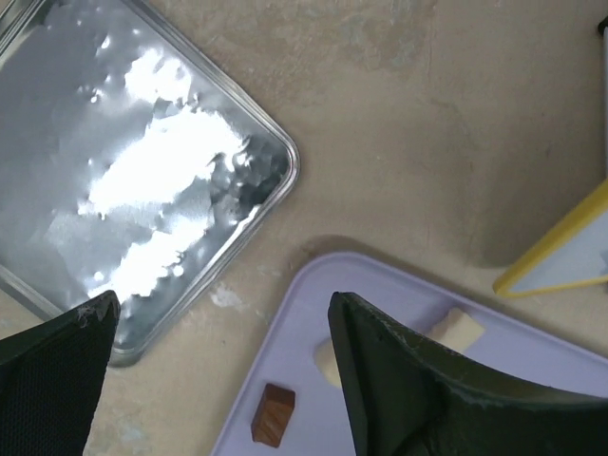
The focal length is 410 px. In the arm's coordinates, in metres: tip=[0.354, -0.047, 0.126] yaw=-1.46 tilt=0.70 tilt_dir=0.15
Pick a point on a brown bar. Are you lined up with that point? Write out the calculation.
Brown bar: at (276, 404)
Spot straight below the gripper: (246, 249)
Gap right in the picture ≈ 0.019 m
Gap up in the picture ≈ -0.098 m
Picture right, in the arm's axes = (cos(yaw), sin(yaw)) = (cos(-1.46), sin(-1.46)) = (0.111, -0.994)
Picture up, in the arm's axes = (-sin(yaw), cos(yaw)) = (0.994, 0.111)
Move = gap right × picture right + gap up × picture up = 0.019 × (0.111, -0.994) + (-0.098) × (0.994, 0.111) = (-0.095, -0.030) m
New position = tip + move = (0.354, -0.047) + (-0.095, -0.030) = (0.259, -0.077) m
Length of the move = √((-0.095)² + (-0.030)²) = 0.100 m
Lined up (within 0.02 m)? 0.100 ≥ 0.02, so no
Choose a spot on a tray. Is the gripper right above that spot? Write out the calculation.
Tray: at (95, 168)
Spot straight below the gripper: (246, 249)
Gap right in the picture ≈ -0.092 m
Gap up in the picture ≈ 0.049 m
Picture right, in the arm's axes = (cos(yaw), sin(yaw)) = (cos(-1.46), sin(-1.46)) = (0.111, -0.994)
Picture up, in the arm's axes = (-sin(yaw), cos(yaw)) = (0.994, 0.111)
Move = gap right × picture right + gap up × picture up = -0.092 × (0.111, -0.994) + 0.049 × (0.994, 0.111) = (0.038, 0.097) m
New position = tip + move = (0.354, -0.047) + (0.038, 0.097) = (0.392, 0.050) m
Length of the move = √(0.038² + 0.097²) = 0.104 m
Lined up (within 0.02 m)? 0.104 ≥ 0.02, so no
